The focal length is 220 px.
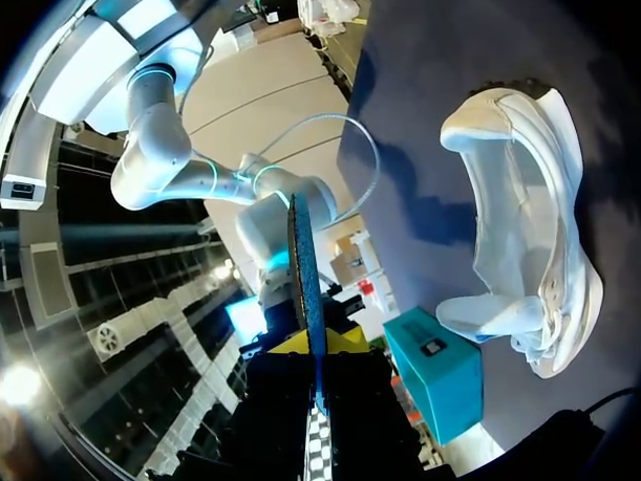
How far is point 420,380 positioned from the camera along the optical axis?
2.144 ft

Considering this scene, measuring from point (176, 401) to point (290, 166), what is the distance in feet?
14.50

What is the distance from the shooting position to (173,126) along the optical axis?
294 millimetres

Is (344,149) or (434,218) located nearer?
(434,218)

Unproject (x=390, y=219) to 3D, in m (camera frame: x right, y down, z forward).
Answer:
(0.207, -0.062, 0.631)

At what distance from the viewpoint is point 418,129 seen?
0.30m

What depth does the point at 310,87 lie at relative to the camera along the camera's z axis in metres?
2.04

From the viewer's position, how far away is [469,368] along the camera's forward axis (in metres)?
0.33

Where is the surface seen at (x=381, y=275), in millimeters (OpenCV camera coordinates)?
(535, 303, 1885)

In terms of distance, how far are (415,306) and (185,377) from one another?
4.63 m

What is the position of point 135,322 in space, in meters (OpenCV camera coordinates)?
(-3.286, 1.434, 2.719)

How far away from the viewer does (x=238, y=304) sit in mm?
1523

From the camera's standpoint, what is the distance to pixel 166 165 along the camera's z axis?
0.29 metres

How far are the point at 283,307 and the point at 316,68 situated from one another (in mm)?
2736

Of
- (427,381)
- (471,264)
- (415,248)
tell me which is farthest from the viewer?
(415,248)

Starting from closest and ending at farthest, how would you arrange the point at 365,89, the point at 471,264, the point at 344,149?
1. the point at 471,264
2. the point at 365,89
3. the point at 344,149

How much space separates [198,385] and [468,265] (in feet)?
16.73

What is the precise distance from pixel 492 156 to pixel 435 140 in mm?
170

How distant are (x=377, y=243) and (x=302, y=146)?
1.59 m

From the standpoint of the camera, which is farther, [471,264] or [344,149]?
[344,149]

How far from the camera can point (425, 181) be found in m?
0.36

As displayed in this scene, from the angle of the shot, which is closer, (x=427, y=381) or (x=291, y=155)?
(x=427, y=381)

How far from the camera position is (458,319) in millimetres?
117
